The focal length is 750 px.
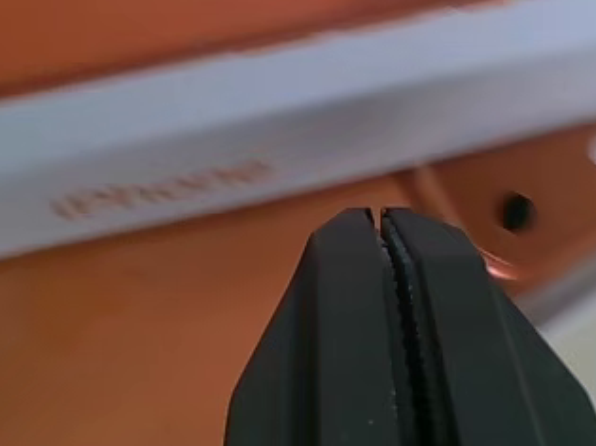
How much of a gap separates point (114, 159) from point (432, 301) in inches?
2.13

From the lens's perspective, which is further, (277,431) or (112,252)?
(112,252)

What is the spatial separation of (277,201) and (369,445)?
2.78 inches

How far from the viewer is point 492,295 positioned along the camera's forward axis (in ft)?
0.237

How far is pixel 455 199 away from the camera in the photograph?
132 mm

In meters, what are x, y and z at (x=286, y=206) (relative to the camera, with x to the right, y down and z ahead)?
(-0.002, -0.003, 0.127)

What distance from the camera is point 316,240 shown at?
8.1 cm

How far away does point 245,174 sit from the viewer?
11.7 centimetres

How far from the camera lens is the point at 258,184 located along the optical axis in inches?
4.74

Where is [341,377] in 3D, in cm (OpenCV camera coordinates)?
(0.4, 1.3, 6.5)

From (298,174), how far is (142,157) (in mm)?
27

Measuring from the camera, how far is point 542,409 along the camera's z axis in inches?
2.51

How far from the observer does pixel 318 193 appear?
5.03 inches

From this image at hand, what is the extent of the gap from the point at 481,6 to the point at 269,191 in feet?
0.146

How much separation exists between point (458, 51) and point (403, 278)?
0.046 metres

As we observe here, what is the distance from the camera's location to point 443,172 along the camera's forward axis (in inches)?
5.19

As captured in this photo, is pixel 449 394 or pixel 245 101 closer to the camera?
pixel 449 394

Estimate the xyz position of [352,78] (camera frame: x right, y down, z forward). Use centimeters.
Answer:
(0.8, -2.1, 10.5)

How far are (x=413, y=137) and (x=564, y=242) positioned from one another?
36 mm

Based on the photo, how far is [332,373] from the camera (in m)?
0.065
